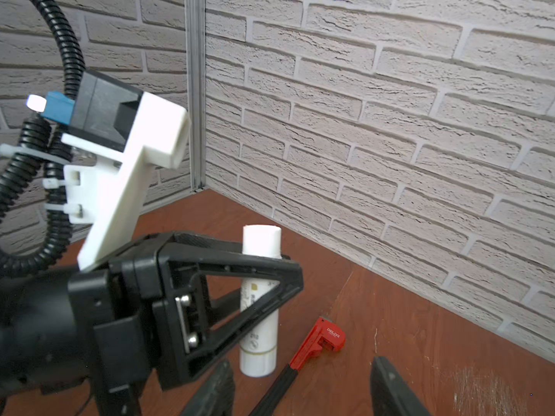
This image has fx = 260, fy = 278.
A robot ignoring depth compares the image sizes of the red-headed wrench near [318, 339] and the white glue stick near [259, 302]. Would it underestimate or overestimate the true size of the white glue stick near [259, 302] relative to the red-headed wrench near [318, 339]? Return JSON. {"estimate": "overestimate"}
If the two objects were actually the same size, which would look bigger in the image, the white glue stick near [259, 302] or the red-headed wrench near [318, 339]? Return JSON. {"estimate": "the white glue stick"}
